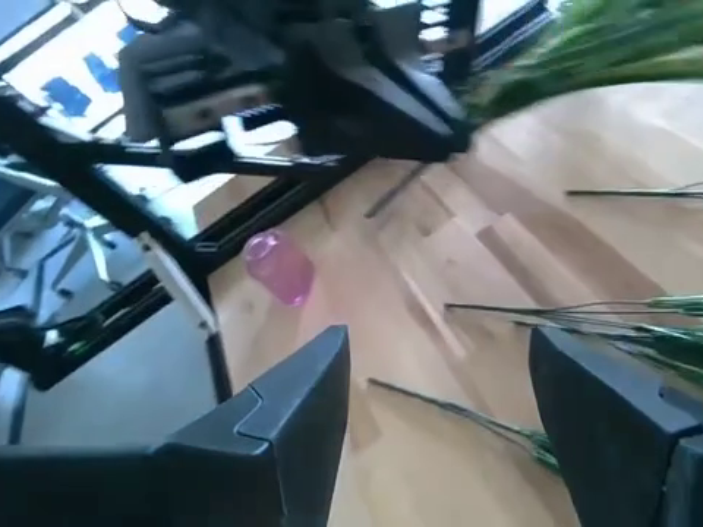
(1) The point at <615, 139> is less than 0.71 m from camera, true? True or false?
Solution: true
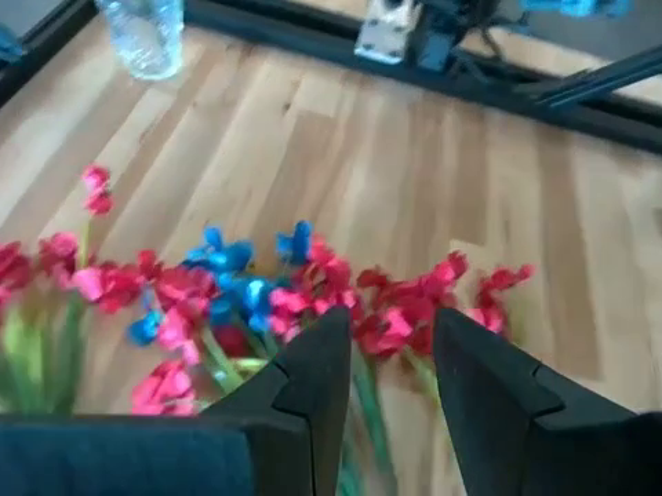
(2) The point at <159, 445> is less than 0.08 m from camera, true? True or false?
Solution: true
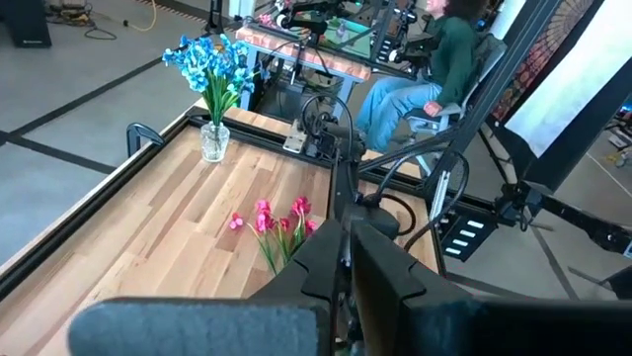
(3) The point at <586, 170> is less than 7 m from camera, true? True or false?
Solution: true
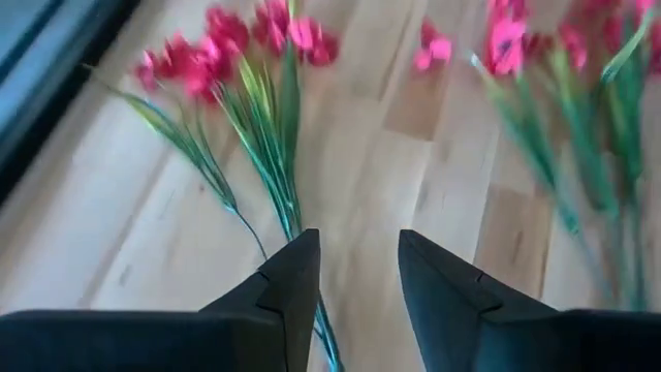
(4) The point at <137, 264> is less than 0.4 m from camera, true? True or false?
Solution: true
